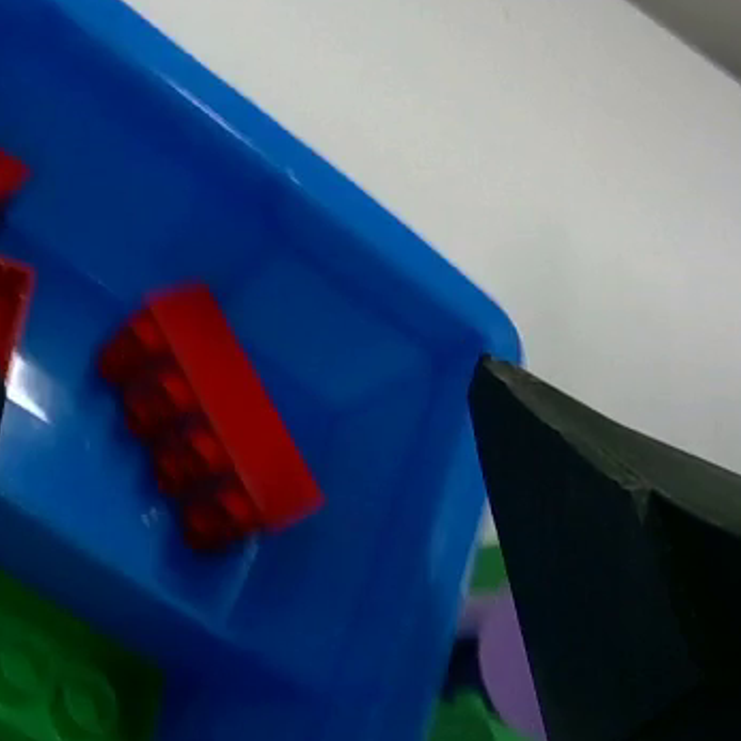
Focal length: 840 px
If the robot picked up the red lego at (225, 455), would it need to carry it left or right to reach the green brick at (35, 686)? left
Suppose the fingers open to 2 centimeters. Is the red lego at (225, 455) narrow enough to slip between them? no
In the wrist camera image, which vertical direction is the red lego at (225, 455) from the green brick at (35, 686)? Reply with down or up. up
